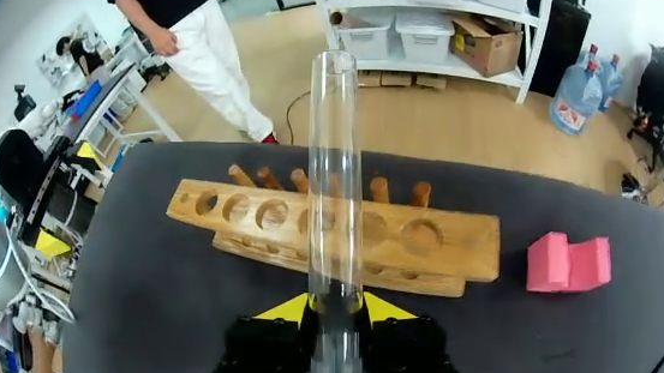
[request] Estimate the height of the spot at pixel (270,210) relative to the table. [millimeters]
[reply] Its height is 79 mm.
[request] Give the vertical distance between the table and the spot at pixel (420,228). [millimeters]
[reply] Its height is 82 mm.
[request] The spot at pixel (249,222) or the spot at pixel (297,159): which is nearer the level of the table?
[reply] The spot at pixel (297,159) is lower.
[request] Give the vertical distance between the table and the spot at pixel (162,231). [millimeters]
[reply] Its height is 0 mm.
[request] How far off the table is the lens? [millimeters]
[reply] The camera is at 215 mm.
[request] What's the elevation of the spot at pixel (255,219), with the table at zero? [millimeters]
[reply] It's 84 mm up.
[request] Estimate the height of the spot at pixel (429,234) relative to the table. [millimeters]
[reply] It's 83 mm up.
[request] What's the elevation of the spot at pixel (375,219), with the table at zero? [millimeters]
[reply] It's 83 mm up.
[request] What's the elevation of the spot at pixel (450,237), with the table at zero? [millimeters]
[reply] It's 85 mm up.
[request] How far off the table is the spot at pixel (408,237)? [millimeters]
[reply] It's 83 mm up.
